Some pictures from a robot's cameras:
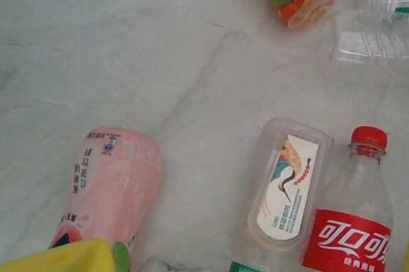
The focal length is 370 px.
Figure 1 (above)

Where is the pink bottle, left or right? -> left
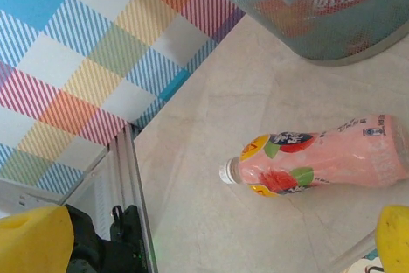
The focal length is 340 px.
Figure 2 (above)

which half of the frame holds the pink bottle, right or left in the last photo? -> right
